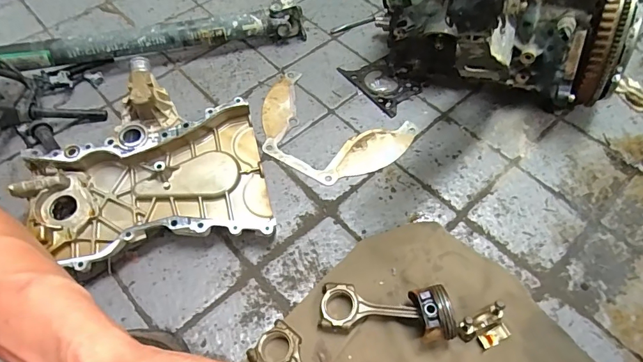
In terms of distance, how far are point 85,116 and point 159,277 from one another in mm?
335

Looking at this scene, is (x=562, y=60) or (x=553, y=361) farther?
(x=562, y=60)

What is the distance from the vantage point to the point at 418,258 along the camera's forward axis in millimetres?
598

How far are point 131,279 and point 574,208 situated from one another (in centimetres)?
67.9

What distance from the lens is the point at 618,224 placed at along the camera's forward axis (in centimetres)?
62.8

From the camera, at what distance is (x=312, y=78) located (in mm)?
790

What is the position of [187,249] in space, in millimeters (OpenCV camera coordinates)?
(-202, 104, 620)

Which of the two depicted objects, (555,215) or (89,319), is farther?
(555,215)

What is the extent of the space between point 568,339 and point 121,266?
2.063 ft

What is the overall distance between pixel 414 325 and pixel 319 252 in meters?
0.17

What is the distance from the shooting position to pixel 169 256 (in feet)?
2.01

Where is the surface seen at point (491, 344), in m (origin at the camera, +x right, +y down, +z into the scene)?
(0.228, 0.219, 0.551)

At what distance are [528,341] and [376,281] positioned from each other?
0.688 ft

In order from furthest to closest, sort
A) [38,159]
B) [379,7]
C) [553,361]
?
[379,7] > [38,159] > [553,361]

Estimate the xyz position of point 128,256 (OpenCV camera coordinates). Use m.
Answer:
(-0.285, 0.111, 0.609)

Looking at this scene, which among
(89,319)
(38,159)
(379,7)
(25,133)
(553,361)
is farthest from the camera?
(379,7)

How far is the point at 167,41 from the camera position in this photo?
76.8 cm

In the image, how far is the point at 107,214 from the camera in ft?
2.00

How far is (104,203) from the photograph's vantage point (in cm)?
61.3

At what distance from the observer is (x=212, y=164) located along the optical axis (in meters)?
0.64

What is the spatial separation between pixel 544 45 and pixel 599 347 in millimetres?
441

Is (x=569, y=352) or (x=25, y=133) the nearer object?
(x=569, y=352)

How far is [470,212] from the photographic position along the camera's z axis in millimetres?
650
